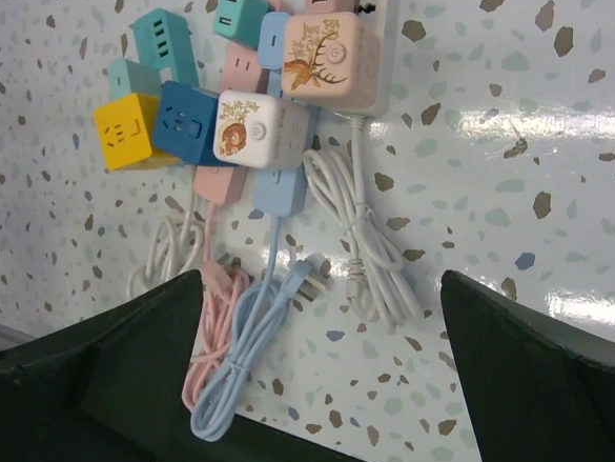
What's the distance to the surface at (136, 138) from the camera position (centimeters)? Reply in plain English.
It's about 37.6 cm away.
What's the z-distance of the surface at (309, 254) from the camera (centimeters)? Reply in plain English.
Maybe 41.0 cm.
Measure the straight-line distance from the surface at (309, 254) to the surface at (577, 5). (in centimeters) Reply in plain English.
Roughly 29.3 cm in a straight line.
